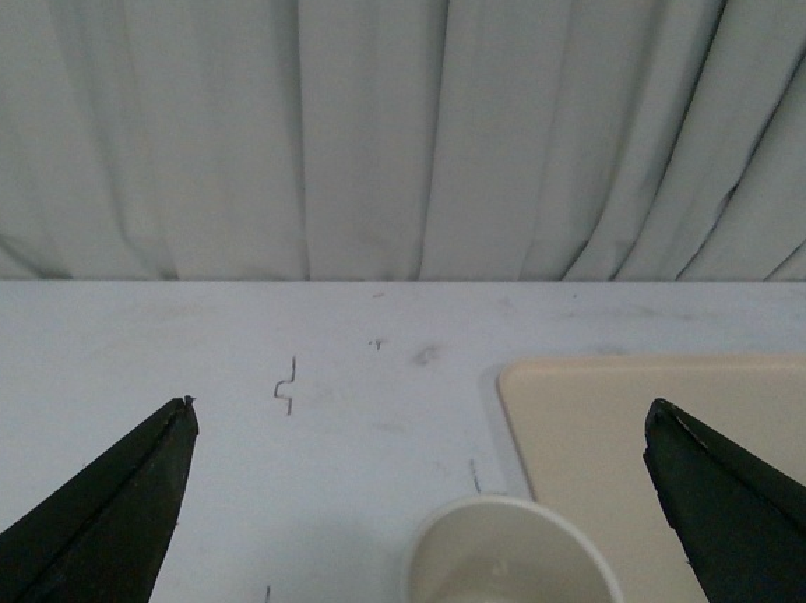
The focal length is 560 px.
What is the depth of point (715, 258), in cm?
59.8
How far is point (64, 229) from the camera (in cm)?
56.4
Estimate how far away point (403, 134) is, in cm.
50.3
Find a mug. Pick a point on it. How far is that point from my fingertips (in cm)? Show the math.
Where the fingertips would meet: at (407, 393), depth: about 10.2 cm
Mug: at (507, 556), depth: about 29.4 cm
Forward = object depth - fingertip depth = 29.4 - 10.2 = 19.2 cm
Right of the fingertips: about 7.0 cm
Down from the fingertips: about 12.7 cm
Distance = sqrt(forward^2 + right^2 + down^2) = sqrt(19.2^2 + 7.0^2 + 12.7^2) = 24.1 cm
